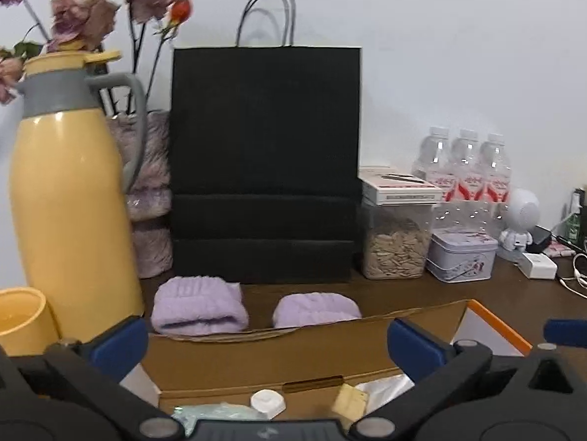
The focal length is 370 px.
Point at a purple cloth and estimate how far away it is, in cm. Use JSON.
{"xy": [189, 305], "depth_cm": 37.3}
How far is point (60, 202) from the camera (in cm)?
31.8
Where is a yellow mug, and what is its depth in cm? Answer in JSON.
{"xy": [29, 325], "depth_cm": 27.3}
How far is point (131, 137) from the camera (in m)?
0.447
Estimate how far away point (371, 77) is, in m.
0.545
